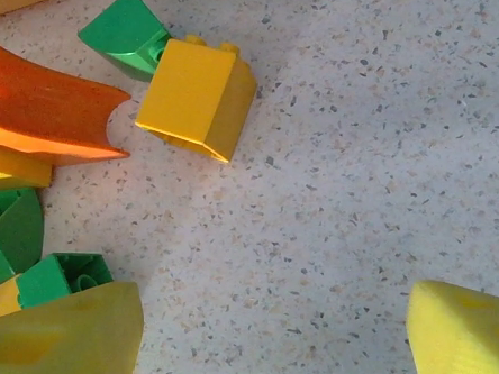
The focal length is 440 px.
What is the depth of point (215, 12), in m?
0.215
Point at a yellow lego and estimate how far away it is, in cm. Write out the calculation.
Pixel: (196, 105)
Opposite edges: (152, 76), (248, 110)
Apparent size = √((248 − 152)² + (110 − 76)²) = 102 px
Actual size ≈ 4.2 cm
Distance from the camera = focal length × actual size / apparent size = 440 × 4.2 / 102 = 18.1 cm
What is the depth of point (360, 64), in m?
0.191
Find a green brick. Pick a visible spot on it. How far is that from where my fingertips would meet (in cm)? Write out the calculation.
Where the fingertips would meet: pixel (273, 303), depth ≈ 9.3 cm
Green brick: pixel (61, 275), depth ≈ 16.3 cm
Ahead = object depth − fingertip depth = 16.3 − 9.3 = 7.0 cm
Right of the fingertips ≈ -7.8 cm
Down from the fingertips ≈ 1.6 cm
Distance = √(ahead² + right² + down²) = √(7.0² + (-7.8)² + 1.6²) = 10.6 cm
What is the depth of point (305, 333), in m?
0.168
